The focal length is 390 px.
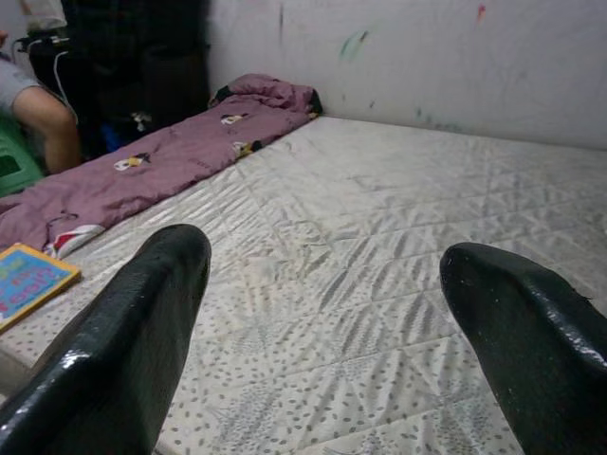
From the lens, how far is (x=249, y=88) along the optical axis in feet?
5.30

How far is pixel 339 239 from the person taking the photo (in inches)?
31.70

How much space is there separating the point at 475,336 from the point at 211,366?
50.8 cm

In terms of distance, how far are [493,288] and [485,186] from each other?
1035 millimetres

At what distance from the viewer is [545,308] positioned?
0.07 meters

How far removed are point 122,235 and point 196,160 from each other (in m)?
0.38

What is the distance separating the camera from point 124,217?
2.944 feet

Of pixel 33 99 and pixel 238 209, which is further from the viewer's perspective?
pixel 33 99

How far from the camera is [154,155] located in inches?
46.85

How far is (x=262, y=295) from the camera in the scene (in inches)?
26.09

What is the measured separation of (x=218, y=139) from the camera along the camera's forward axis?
127.8 cm

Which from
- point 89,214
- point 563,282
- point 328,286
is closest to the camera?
point 563,282

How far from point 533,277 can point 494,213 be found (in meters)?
0.90

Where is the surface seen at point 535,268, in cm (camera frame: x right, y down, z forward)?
(4.6, 0.8, 7.6)

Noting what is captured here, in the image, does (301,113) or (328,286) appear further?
(301,113)

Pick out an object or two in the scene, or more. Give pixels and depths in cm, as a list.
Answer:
- colourful book [28, 279]: 70.3 cm

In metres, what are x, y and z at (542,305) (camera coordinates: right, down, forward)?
(0.042, 0.014, 0.068)

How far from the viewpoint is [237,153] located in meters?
1.20
